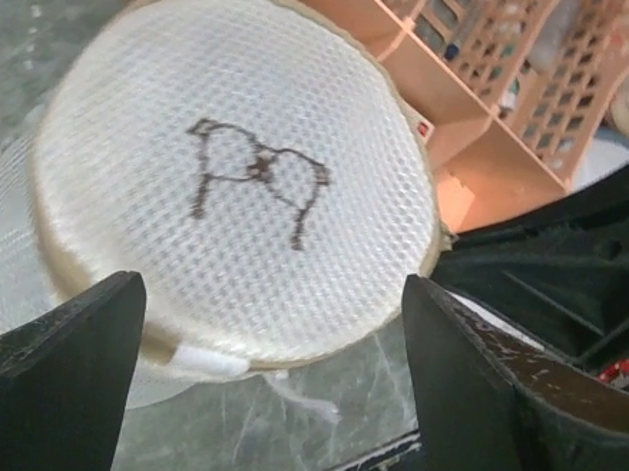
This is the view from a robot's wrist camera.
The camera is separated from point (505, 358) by 9.3cm.
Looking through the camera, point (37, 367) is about 8.9cm away.
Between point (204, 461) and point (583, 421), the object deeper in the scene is point (204, 461).
